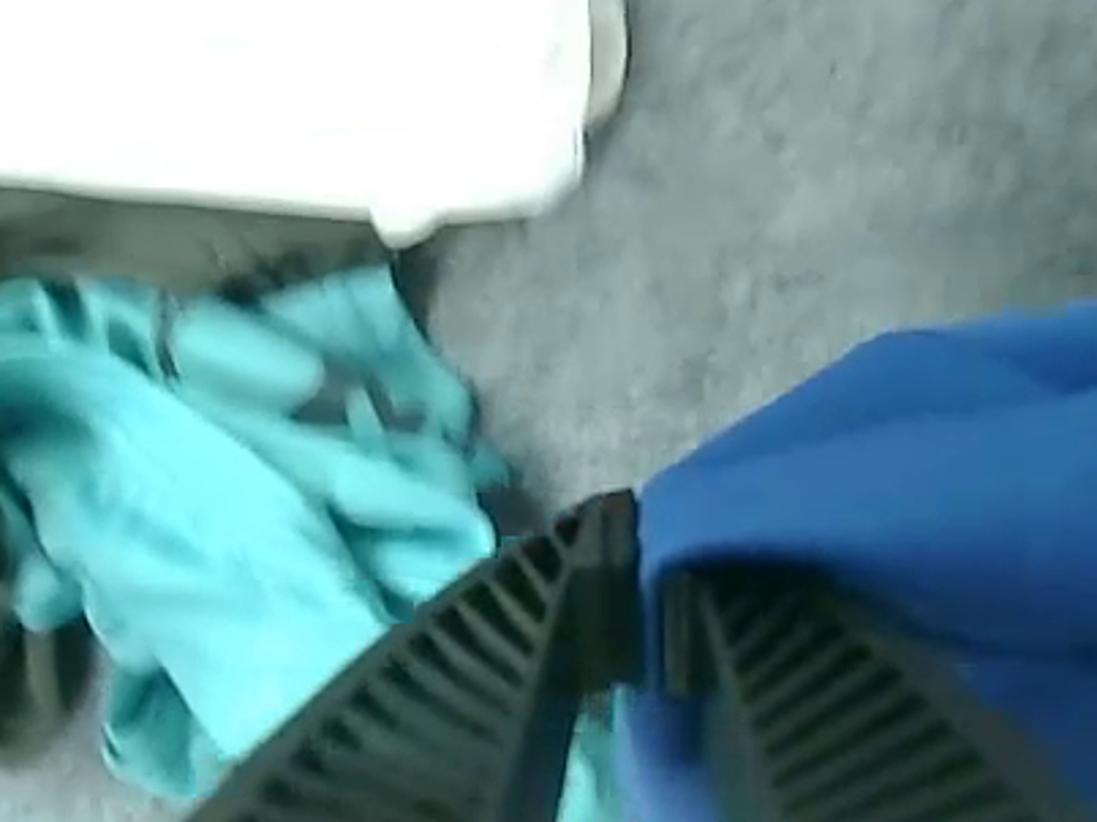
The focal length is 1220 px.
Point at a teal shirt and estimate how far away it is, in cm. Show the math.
Position in the image: (232, 483)
Edge pixels: (12, 553), (386, 271)
Span in the image = √((386 - 12)² + (553 - 271)²) = 468 px
True span ≈ 11.4 cm
Distance from the camera = focal length × true span / span in the image = 1220 × 11.4 / 468 = 29.7 cm
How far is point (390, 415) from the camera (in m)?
0.310
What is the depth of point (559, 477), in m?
0.321
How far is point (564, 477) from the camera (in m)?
0.321
